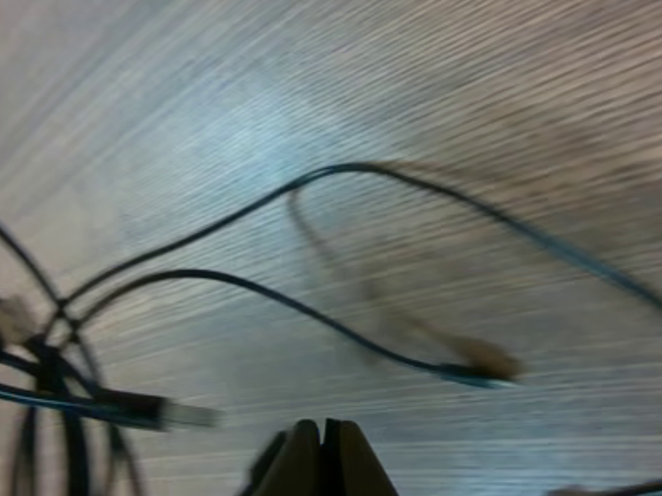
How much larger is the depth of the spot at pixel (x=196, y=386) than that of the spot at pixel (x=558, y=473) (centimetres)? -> 10.6 cm
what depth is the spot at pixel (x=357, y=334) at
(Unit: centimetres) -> 24.1 cm
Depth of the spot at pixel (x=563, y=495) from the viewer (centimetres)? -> 20.2 cm
